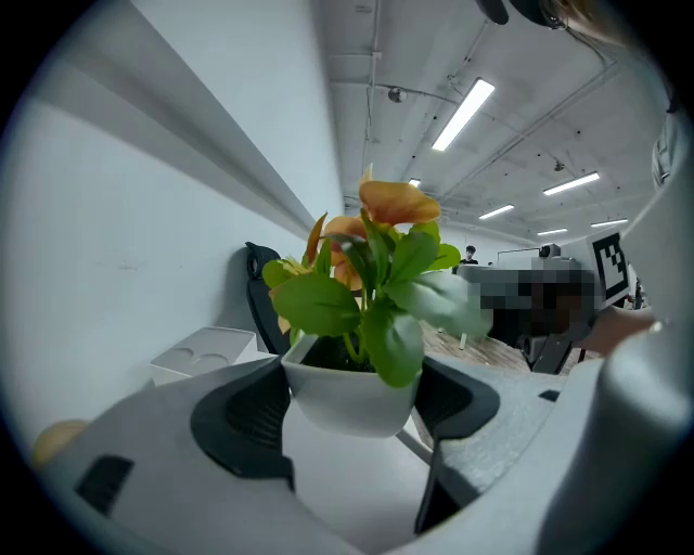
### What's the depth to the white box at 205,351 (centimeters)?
Maybe 30.7 cm.

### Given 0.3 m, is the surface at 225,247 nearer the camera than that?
no

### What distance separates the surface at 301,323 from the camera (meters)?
It's roughly 0.082 m from the lens.

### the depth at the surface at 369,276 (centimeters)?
It's roughly 9.1 cm from the lens.

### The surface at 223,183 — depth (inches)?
It's roughly 19.9 in from the lens.

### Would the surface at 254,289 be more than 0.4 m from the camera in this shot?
yes

